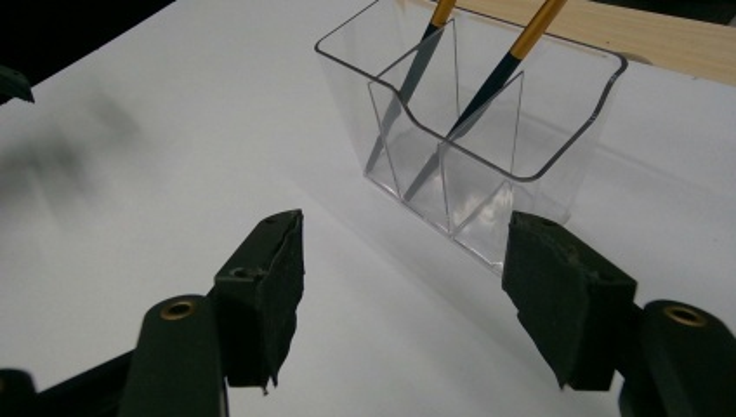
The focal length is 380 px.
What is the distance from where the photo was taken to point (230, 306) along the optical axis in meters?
0.07

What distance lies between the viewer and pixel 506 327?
18.9 centimetres

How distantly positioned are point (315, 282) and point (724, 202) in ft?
0.76

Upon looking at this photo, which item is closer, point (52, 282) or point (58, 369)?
point (58, 369)

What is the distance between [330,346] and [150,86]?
0.38 m

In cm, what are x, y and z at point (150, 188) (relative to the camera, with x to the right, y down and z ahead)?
(-18.5, -1.8, 32.1)

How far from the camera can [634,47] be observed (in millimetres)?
314

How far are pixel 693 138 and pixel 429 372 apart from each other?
21.2 centimetres

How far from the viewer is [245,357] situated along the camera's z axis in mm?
71

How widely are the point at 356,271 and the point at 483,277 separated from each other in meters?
0.07

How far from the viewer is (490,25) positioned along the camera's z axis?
17.5 centimetres

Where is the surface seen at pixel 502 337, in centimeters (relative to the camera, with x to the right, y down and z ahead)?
(6.8, 6.4, 18.7)

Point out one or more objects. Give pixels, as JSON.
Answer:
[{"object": "clear holder", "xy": [485, 148]}]

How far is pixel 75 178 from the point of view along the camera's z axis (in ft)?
1.17

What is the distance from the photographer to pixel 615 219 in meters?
0.21

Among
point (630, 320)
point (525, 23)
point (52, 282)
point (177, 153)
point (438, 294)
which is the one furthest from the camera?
point (525, 23)

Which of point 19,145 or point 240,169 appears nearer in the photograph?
point 240,169

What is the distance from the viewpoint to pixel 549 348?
0.08m
